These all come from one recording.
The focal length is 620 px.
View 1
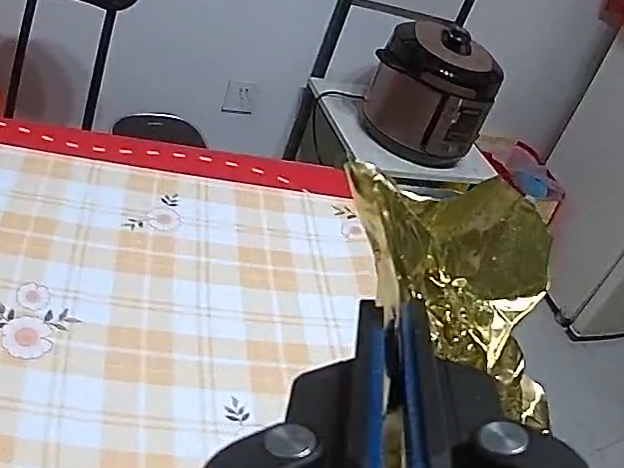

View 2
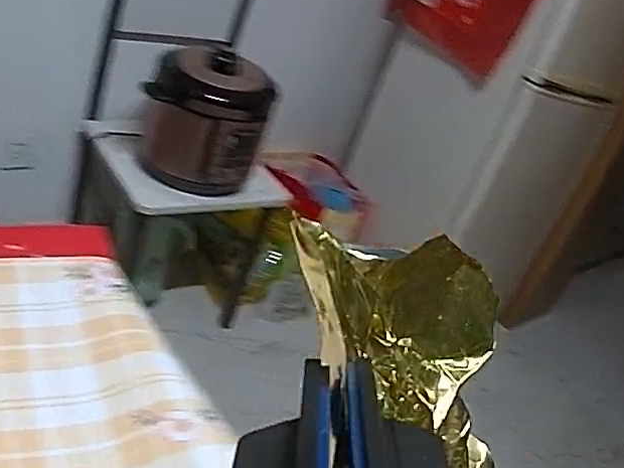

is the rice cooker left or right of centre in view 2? left
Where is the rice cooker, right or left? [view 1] right
